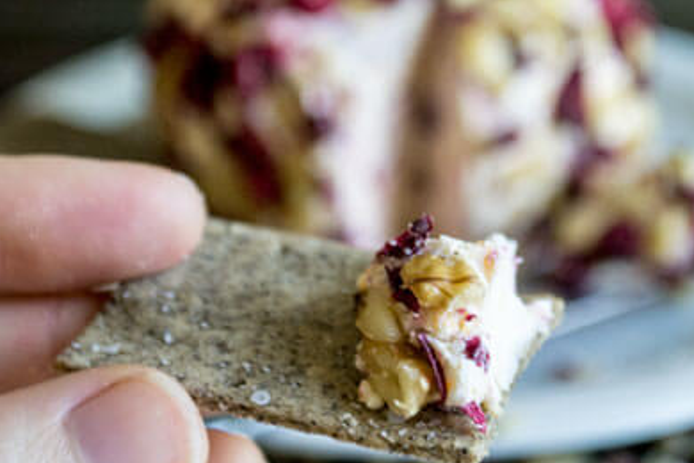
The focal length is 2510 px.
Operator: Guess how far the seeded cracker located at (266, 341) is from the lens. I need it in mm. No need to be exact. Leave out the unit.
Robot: 298
